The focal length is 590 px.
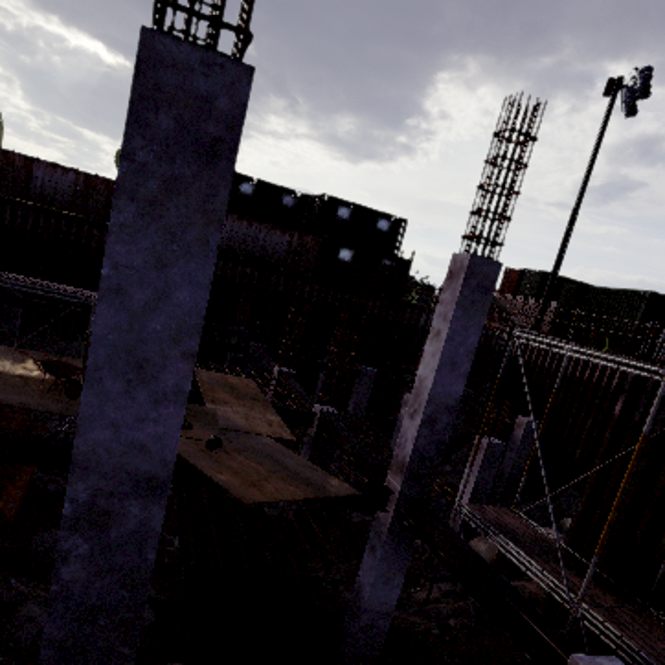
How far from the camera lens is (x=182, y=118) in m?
3.37

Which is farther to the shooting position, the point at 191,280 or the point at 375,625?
the point at 375,625

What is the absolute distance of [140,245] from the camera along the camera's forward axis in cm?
338

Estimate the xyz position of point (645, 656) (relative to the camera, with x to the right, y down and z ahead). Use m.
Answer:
(4.45, 4.60, 7.86)

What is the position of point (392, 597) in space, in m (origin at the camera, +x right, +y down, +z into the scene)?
(1.08, 4.84, 10.15)

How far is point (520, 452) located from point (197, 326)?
21321mm

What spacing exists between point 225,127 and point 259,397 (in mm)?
11673

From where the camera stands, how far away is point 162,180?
11.1 ft

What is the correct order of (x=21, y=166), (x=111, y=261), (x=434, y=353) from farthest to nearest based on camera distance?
1. (x=21, y=166)
2. (x=434, y=353)
3. (x=111, y=261)

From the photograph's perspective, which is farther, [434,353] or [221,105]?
[434,353]

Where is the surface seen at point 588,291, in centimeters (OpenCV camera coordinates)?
(1135, -168, 2713)

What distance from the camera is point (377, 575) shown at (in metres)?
9.99

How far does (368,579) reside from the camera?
399 inches

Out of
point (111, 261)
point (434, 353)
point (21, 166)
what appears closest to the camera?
point (111, 261)

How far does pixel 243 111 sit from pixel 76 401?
328 inches

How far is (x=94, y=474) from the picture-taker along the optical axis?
3.47 metres

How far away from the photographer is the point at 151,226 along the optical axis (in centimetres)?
339

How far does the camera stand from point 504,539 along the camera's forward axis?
11.2 metres

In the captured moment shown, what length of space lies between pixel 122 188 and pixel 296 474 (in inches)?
275

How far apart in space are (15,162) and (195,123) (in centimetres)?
3290

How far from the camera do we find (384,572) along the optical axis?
1002 centimetres

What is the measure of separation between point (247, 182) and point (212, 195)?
124 ft

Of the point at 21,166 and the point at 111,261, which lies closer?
the point at 111,261
